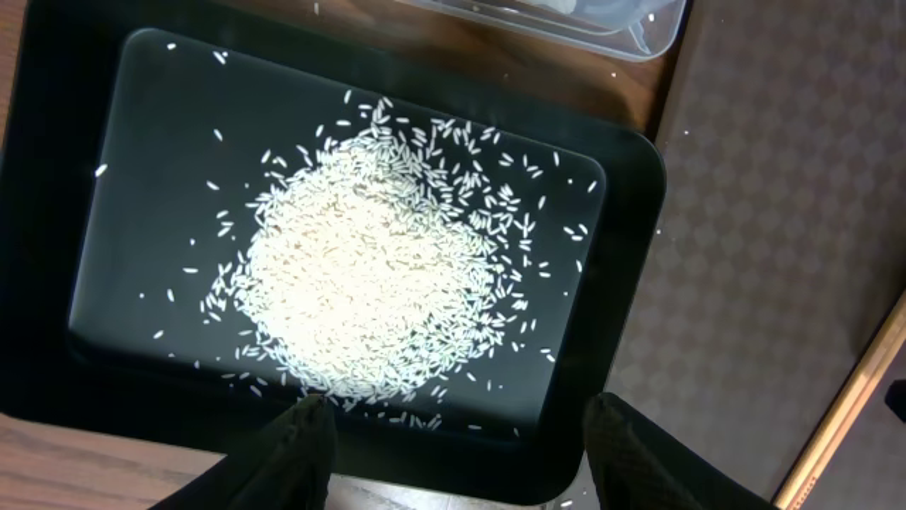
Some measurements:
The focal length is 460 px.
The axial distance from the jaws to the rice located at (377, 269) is 13.9 cm.
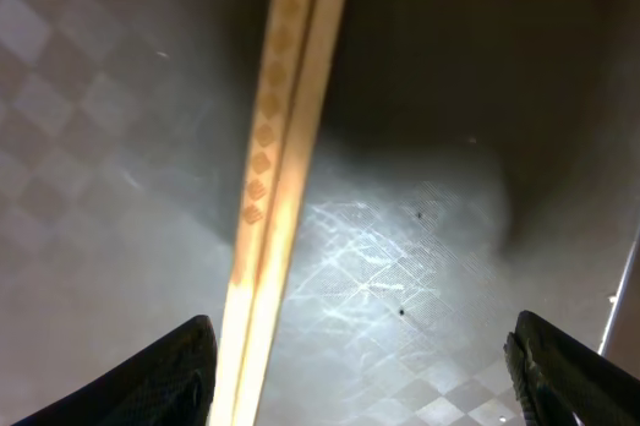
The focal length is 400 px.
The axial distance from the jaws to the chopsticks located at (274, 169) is 2.4 cm.
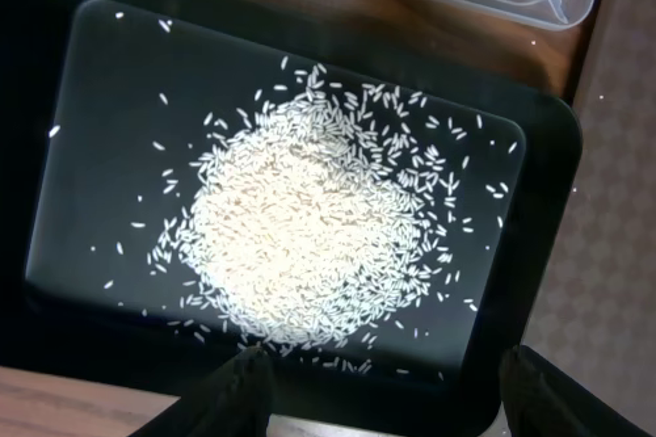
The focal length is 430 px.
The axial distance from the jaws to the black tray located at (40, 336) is 9.3 cm.
